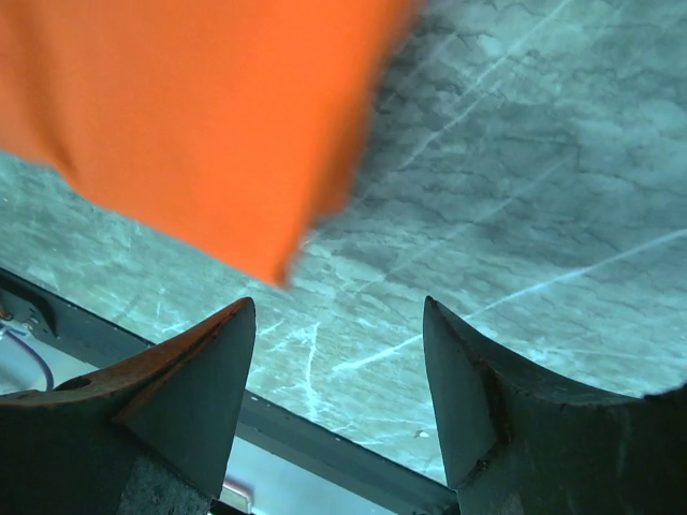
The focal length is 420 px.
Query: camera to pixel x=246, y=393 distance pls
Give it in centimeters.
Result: Roughly 36.2cm from the viewpoint.
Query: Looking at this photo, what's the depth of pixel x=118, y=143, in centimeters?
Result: It's 18.3cm away.
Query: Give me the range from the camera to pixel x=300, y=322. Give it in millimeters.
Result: Somewhere near 251mm.
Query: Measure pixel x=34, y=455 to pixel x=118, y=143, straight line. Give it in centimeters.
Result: Best guess: 16.4cm.
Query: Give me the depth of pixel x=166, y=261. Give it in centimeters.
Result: 25.9cm.
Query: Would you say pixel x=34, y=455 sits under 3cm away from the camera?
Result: No.
